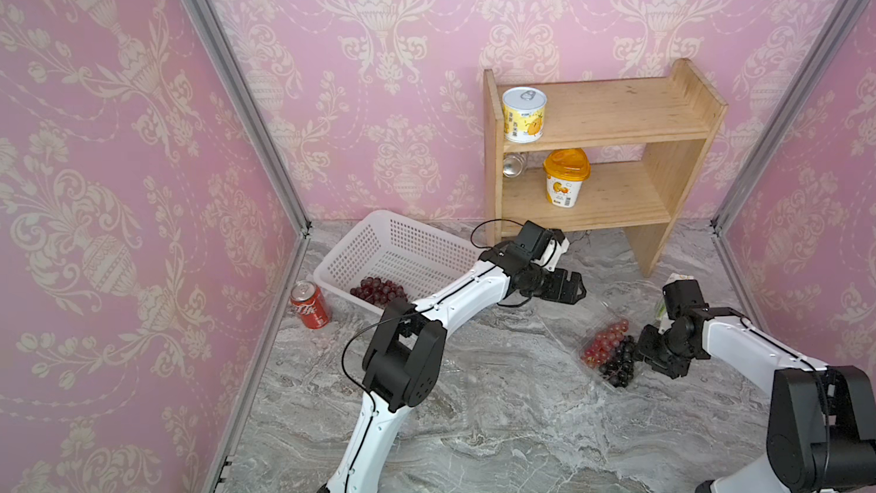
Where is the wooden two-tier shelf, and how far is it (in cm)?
(624, 157), 110.0 cm
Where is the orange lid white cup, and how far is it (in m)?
(565, 170), 0.895 m
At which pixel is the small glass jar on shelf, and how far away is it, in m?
(514, 163), 0.965 m
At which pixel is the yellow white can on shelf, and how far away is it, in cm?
(523, 107), 71.6 cm
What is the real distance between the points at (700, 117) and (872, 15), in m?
0.35
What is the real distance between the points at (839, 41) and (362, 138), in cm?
101.1
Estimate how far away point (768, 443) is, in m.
0.50
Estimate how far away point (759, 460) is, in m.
0.55
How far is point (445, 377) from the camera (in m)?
0.94
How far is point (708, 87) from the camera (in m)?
0.78
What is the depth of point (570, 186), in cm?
91.0
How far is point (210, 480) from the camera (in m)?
0.86
